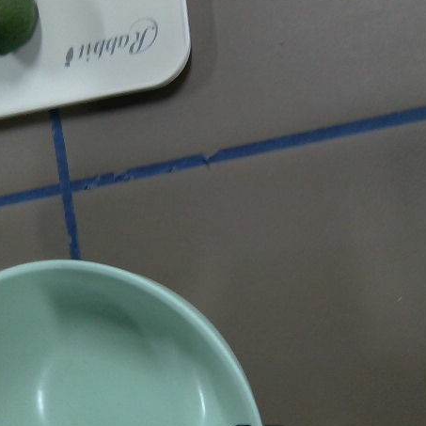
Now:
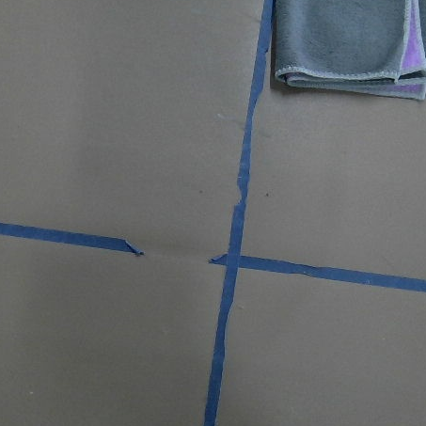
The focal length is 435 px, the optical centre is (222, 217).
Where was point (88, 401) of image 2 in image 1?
out of view
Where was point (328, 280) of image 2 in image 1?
out of view
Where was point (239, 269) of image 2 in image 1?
out of view
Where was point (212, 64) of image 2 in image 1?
out of view
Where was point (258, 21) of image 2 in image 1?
out of view
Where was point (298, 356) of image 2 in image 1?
out of view
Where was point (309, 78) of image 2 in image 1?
out of view
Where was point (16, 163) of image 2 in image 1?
[294, 66]
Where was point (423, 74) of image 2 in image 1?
out of view
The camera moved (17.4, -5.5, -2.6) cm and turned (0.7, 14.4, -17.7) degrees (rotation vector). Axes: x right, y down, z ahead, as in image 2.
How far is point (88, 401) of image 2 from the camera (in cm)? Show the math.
Match in image 1: out of view, so can't triangulate
Estimated depth ≈ 34.8 cm
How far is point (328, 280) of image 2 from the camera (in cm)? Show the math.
Match in image 1: out of view, so can't triangulate
Estimated depth ≈ 35.6 cm
